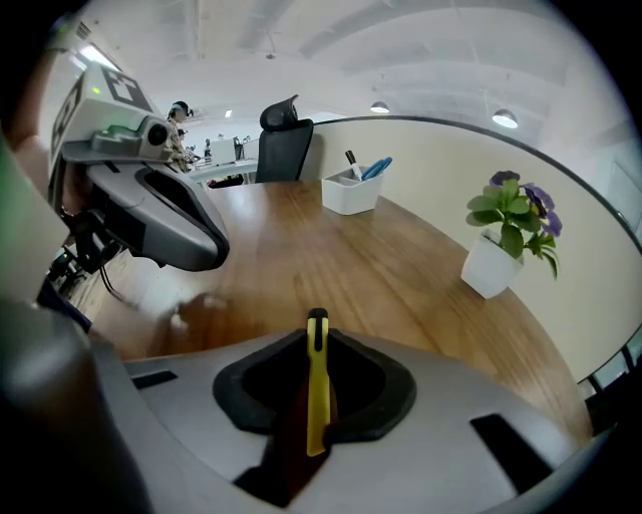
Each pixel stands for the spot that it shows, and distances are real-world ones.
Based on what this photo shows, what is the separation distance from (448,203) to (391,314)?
1.384 ft

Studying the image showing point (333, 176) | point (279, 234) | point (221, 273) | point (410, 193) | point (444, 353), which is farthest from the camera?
point (410, 193)

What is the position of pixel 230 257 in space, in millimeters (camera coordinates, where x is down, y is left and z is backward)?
(4, 118, -182)

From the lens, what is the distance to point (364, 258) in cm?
19.1

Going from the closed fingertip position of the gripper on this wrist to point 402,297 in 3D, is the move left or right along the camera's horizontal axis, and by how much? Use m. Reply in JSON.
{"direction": "right", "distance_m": 0.092}

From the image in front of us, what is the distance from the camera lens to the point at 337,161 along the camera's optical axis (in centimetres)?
63.1

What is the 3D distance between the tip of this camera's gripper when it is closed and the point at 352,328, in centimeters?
3.6

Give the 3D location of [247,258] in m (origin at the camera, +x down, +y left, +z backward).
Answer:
(0.005, 0.092, -0.181)

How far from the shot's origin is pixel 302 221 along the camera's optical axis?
270 mm

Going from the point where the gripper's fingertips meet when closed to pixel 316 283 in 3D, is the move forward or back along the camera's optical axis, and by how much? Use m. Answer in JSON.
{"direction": "forward", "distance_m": 0.048}

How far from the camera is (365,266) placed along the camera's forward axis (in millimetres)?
179

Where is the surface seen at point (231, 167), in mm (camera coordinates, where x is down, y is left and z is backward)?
(-771, 781, -1112)

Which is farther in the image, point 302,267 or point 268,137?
point 268,137

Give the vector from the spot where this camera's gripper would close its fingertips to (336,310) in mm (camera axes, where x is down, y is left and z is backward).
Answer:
(-3, -22, -23)

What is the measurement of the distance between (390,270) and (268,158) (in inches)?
39.98

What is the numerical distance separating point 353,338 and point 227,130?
6.02 meters

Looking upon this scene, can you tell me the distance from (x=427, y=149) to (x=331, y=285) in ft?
1.61

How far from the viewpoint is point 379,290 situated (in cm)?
14.9

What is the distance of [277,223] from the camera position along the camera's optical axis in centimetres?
26.2

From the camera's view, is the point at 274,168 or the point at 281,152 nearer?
the point at 281,152

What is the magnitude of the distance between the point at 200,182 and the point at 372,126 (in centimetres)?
135.1

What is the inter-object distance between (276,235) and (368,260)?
0.14m

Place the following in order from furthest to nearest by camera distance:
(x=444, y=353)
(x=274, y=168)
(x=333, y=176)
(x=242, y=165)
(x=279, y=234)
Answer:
1. (x=242, y=165)
2. (x=274, y=168)
3. (x=333, y=176)
4. (x=279, y=234)
5. (x=444, y=353)

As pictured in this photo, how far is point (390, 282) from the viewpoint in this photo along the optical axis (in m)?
0.16

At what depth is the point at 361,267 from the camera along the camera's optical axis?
0.579 ft

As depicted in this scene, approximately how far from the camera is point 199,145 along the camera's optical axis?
11.066 feet

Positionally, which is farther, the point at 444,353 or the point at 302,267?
the point at 302,267
